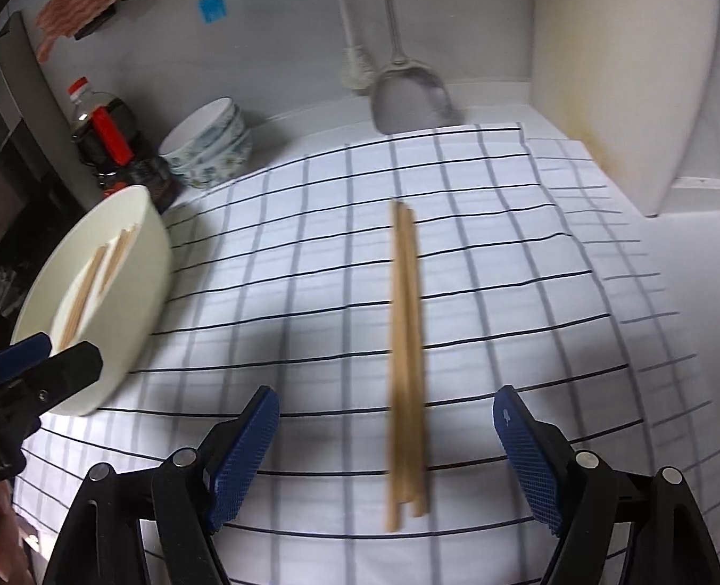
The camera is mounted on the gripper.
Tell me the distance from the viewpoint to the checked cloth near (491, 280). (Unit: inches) approx. 8.7 in
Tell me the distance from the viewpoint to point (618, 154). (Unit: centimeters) approx. 23.6 cm
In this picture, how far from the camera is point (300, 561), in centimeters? approx. 13.9 cm
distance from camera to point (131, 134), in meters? approx. 0.337 m
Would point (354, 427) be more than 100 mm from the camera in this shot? yes
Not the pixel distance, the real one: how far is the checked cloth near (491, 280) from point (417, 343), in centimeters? approx. 7.3 cm
